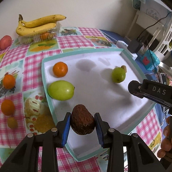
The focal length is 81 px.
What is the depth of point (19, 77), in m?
0.18
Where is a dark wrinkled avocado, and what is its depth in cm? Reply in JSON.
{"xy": [82, 119], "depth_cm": 10.1}
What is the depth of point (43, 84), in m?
0.15
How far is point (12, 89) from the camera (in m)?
0.16
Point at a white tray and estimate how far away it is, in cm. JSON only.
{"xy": [98, 94], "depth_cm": 18.8}
